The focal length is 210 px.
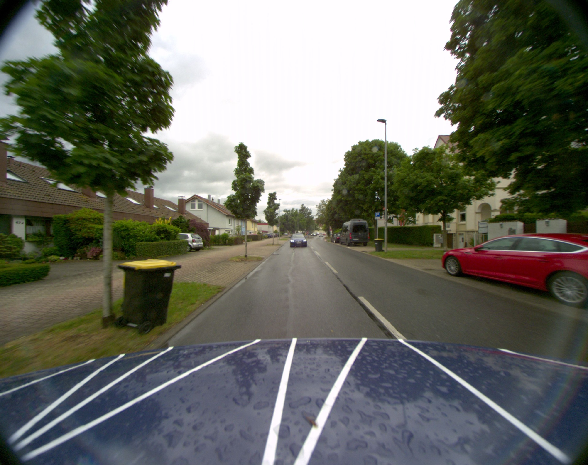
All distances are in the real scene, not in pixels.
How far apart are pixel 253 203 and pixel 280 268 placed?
4.12 meters

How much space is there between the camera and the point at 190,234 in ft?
57.8

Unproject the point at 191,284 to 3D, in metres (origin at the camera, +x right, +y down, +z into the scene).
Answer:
(-3.31, 1.58, 6.61)

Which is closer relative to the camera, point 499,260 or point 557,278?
point 557,278

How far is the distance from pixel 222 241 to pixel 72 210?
1495cm

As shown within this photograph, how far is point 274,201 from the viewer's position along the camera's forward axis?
25.8m

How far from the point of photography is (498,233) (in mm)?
14009

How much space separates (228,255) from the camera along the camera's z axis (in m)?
14.5

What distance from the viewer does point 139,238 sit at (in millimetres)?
11167

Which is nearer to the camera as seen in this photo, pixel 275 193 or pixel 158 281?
pixel 158 281

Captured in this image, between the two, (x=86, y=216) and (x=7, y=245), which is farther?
(x=86, y=216)

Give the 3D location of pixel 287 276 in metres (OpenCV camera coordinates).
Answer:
(-0.31, 1.62, 7.97)

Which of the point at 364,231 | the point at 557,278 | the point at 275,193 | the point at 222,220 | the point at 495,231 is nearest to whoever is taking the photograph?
the point at 557,278

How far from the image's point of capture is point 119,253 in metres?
10.9

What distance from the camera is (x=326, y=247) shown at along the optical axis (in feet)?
70.2

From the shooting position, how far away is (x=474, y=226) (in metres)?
24.1

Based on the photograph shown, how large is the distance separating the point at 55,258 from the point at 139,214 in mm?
7418

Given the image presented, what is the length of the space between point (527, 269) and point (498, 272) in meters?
0.62

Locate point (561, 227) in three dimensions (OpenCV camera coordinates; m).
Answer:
(13.79, -0.40, 10.71)

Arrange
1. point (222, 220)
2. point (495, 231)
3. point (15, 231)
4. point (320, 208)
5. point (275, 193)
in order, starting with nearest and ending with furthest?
point (15, 231) → point (495, 231) → point (275, 193) → point (222, 220) → point (320, 208)

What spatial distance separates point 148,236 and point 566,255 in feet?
49.2

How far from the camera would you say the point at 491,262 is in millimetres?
5395

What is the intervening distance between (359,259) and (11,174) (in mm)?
20493
